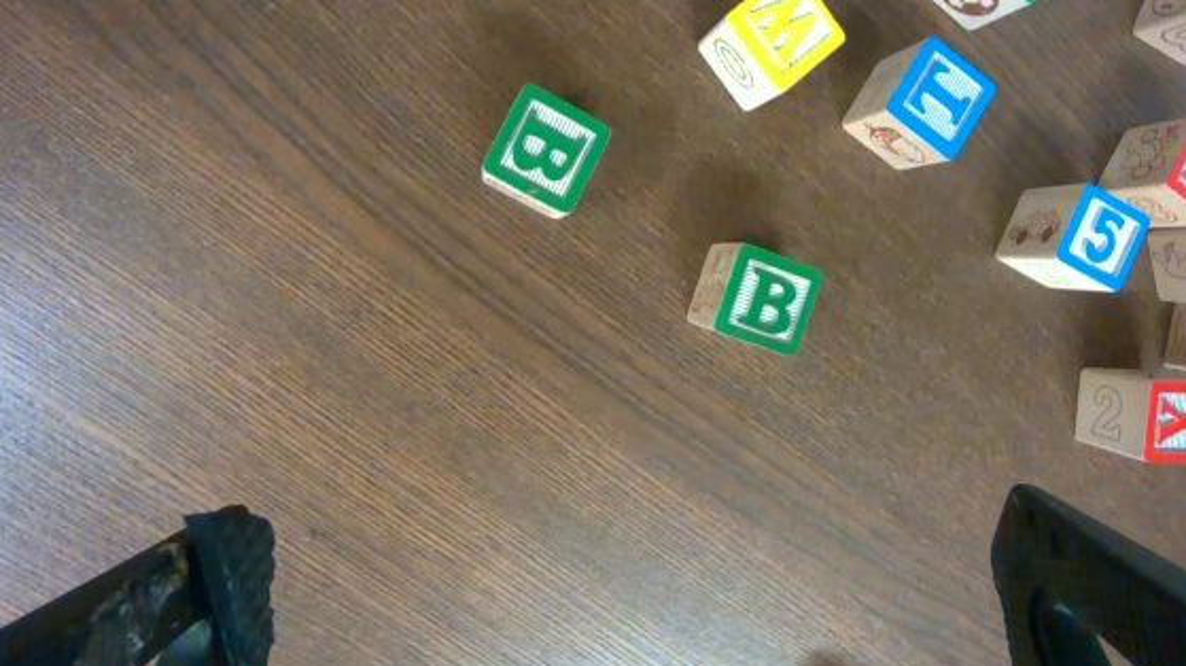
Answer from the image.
- Is it true or false that the green cube at (548, 149) lies on the side of the red-faced cube at (1184, 166) opposite the left?
- False
- Seen by the camera, which item is not farther right, the red-faced cube at (1184, 166) or the green cube at (548, 149)?
- The green cube
